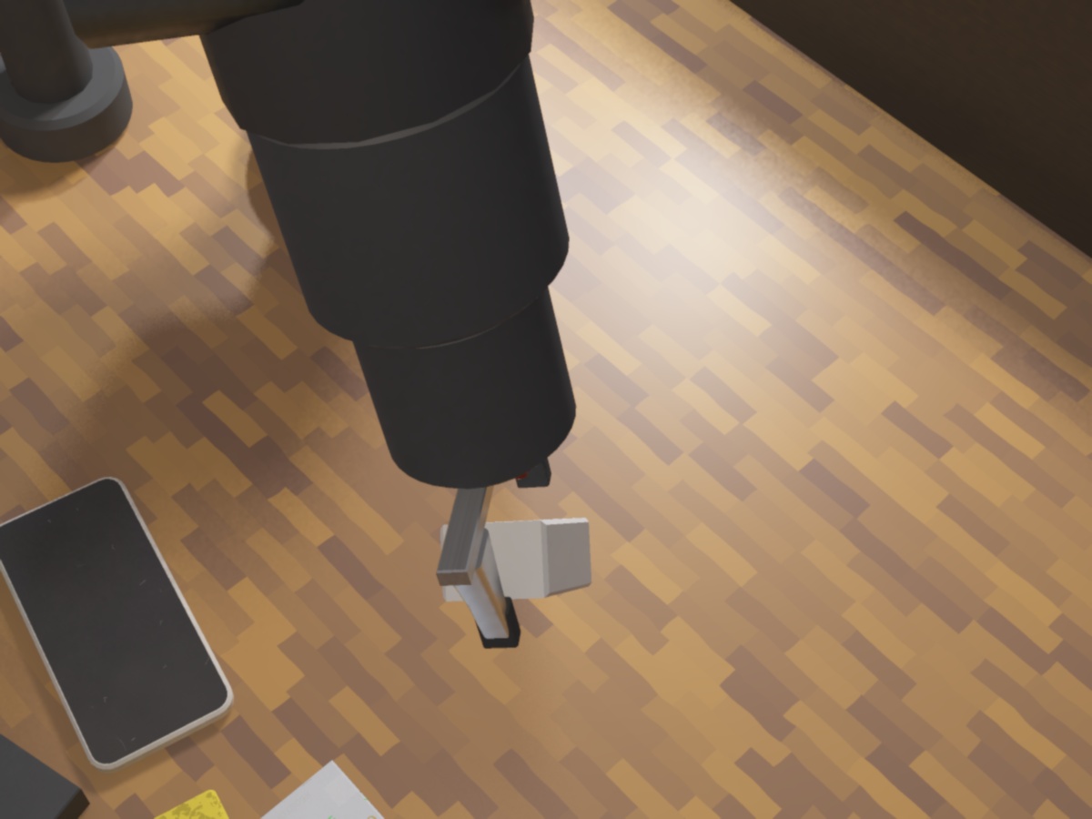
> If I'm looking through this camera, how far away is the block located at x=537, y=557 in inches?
19.3 inches
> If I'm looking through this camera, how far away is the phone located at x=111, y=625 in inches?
31.6 inches
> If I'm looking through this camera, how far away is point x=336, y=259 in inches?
16.3 inches
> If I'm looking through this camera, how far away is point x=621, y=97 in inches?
39.6 inches
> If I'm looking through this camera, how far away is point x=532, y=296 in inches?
17.0 inches
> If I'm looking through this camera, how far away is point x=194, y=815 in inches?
28.8 inches
